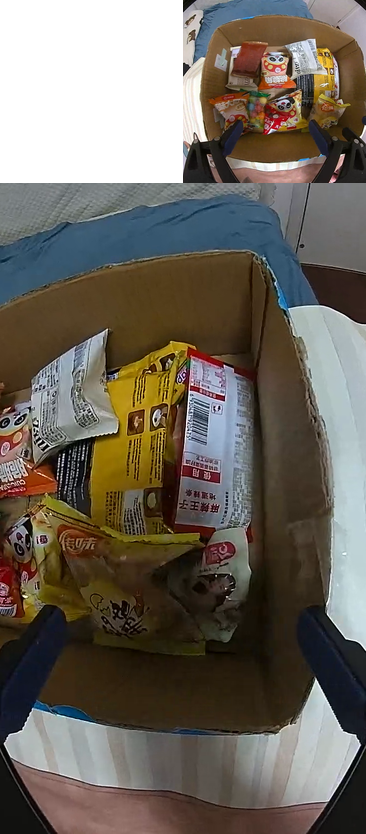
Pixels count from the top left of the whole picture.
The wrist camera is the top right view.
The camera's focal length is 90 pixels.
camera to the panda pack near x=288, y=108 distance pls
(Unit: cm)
18.2 centimetres

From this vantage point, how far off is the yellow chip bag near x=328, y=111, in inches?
5.5 inches

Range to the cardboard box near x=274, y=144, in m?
0.148 metres

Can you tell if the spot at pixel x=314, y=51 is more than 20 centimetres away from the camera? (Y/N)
N

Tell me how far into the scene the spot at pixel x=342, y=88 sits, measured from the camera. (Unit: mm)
195 millimetres

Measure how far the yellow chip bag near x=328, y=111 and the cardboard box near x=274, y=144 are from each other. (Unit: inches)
4.9 inches

